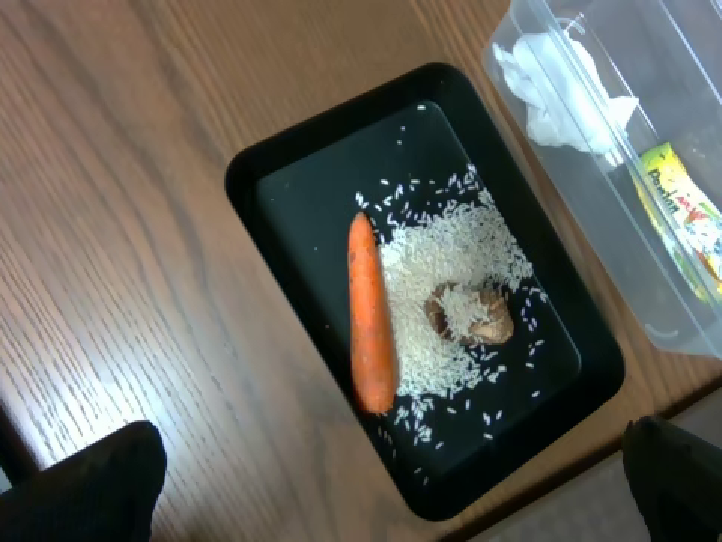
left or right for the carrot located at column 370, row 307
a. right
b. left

b. left

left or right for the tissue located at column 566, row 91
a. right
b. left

a. right

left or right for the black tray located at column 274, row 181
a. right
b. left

b. left

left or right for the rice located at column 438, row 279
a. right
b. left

a. right

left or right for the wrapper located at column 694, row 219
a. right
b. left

a. right

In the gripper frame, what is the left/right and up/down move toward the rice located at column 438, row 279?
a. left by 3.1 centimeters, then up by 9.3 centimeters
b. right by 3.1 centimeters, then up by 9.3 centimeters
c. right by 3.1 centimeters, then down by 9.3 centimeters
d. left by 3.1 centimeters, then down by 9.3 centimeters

c. right by 3.1 centimeters, then down by 9.3 centimeters

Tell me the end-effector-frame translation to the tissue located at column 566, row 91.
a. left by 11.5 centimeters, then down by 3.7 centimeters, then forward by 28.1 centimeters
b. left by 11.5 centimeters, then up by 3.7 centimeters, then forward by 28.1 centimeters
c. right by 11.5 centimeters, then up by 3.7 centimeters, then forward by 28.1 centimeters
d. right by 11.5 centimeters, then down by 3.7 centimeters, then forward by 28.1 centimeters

c. right by 11.5 centimeters, then up by 3.7 centimeters, then forward by 28.1 centimeters

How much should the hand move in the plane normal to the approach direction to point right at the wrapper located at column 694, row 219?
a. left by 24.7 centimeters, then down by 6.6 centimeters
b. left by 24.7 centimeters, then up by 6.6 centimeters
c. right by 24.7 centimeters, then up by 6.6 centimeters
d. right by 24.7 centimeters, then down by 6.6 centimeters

d. right by 24.7 centimeters, then down by 6.6 centimeters

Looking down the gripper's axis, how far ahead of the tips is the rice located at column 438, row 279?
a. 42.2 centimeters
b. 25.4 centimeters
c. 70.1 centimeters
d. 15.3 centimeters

b. 25.4 centimeters

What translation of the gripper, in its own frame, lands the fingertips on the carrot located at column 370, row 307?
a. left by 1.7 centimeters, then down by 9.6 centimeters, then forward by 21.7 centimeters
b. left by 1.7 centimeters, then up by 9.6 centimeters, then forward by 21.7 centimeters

a. left by 1.7 centimeters, then down by 9.6 centimeters, then forward by 21.7 centimeters

